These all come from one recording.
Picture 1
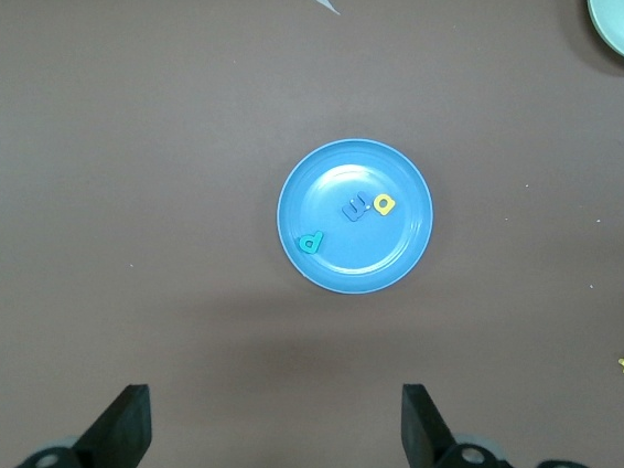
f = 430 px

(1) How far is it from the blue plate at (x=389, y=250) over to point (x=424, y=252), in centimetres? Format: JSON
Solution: {"value_cm": 5.0}
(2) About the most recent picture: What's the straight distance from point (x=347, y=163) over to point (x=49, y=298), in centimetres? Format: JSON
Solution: {"value_cm": 44.3}
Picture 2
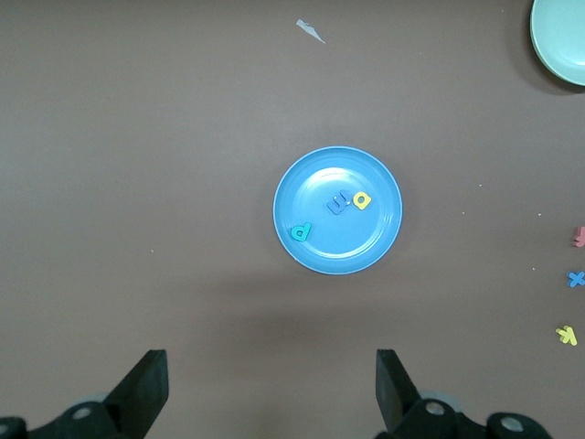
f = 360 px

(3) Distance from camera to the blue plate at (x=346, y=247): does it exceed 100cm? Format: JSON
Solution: {"value": false}
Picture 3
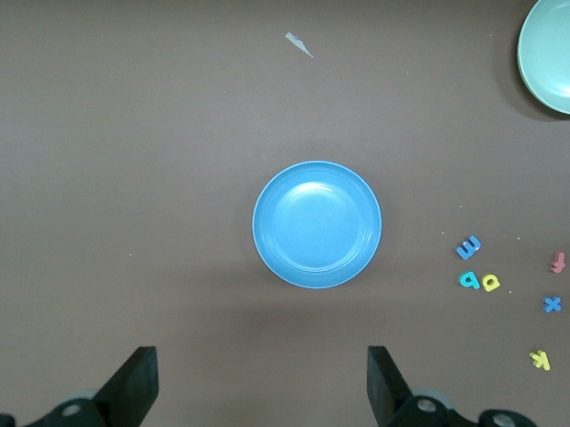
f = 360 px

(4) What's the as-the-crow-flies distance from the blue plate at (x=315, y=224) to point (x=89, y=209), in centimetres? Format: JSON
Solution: {"value_cm": 36.6}
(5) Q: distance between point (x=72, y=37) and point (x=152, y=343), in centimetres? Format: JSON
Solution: {"value_cm": 50.7}
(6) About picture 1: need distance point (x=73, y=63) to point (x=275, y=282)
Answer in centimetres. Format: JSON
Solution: {"value_cm": 39.3}
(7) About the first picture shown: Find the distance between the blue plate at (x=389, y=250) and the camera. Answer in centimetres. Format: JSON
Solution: {"value_cm": 56.3}
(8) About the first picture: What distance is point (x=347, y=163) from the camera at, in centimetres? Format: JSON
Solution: {"value_cm": 55.4}
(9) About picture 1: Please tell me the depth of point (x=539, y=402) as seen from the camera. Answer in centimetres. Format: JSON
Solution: {"value_cm": 59.2}
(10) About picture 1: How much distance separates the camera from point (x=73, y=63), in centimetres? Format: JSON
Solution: {"value_cm": 54.9}
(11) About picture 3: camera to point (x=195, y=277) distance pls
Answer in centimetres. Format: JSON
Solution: {"value_cm": 57.9}
